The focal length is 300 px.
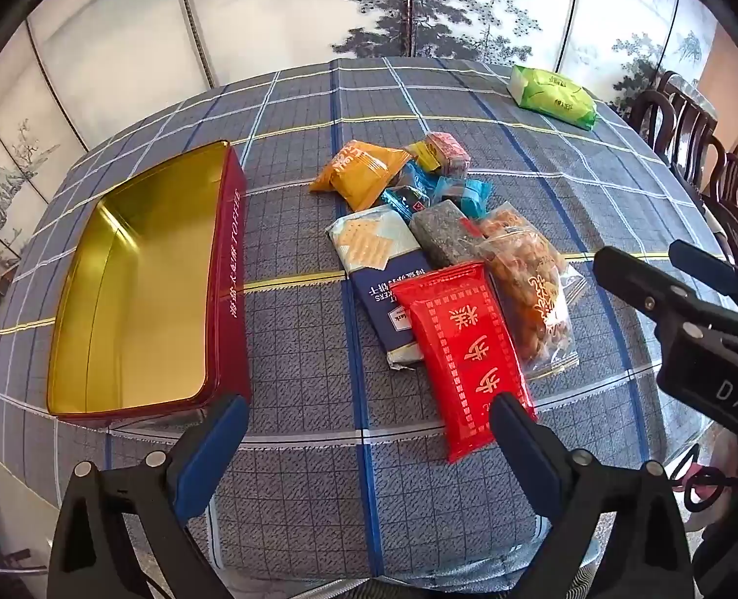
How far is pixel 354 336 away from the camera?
0.189 metres

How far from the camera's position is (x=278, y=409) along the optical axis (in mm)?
168

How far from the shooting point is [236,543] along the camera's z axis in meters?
0.126

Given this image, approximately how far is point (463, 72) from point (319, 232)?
45.3cm

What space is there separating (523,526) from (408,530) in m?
0.073

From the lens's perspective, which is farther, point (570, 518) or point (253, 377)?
point (253, 377)

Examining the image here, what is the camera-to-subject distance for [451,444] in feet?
0.487

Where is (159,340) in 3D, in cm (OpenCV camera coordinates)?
(-16.4, 3.1, 19.3)

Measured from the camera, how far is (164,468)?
5.8 cm

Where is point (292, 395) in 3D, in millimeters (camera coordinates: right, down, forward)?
(-47, 58, 173)

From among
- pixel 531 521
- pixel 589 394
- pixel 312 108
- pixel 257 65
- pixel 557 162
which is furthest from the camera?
pixel 257 65

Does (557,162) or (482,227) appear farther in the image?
(557,162)

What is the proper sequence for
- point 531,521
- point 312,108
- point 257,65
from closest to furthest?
point 531,521 → point 312,108 → point 257,65

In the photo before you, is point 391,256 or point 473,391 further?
point 391,256

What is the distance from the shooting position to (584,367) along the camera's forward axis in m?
0.171

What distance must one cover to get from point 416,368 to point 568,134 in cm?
41.1

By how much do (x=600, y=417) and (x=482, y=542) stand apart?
0.386ft

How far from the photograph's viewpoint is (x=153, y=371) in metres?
0.181

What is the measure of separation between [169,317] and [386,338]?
0.172 m

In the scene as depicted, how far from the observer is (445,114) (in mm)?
320

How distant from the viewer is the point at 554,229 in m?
0.229

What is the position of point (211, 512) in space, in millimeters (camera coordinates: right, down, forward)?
(-100, 134, 135)

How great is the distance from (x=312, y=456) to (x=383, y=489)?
0.045m
